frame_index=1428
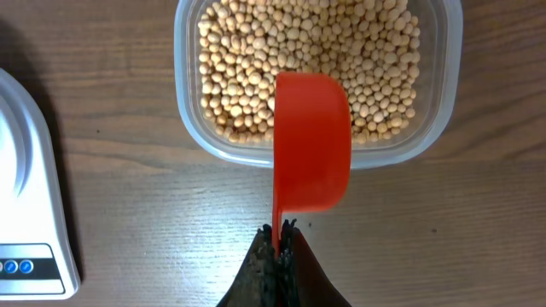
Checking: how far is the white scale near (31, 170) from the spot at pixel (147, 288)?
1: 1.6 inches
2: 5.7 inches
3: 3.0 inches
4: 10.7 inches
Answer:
2: 5.7 inches
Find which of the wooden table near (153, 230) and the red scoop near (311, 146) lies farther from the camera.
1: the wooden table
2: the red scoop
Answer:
1: the wooden table
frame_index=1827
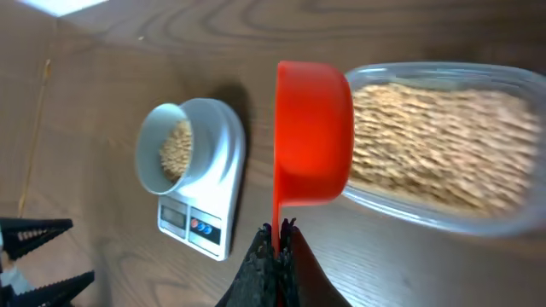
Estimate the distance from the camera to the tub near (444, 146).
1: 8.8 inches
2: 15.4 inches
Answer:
1: 8.8 inches
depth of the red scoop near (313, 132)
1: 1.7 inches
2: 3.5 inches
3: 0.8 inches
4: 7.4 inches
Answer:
2: 3.5 inches
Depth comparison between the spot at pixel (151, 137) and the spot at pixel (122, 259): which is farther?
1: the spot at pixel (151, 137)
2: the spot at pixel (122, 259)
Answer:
2: the spot at pixel (122, 259)
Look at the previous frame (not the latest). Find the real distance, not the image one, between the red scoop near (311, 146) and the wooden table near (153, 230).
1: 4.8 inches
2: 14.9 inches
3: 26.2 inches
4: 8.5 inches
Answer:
4: 8.5 inches
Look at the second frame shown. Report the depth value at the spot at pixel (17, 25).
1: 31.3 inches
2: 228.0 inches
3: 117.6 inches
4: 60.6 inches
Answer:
1: 31.3 inches
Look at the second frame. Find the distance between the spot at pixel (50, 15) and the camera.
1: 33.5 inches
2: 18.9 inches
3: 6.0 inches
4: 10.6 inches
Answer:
1: 33.5 inches
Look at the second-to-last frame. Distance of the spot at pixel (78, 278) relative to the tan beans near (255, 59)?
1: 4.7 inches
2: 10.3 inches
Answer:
2: 10.3 inches
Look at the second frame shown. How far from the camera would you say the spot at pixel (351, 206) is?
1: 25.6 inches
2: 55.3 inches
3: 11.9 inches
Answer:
3: 11.9 inches
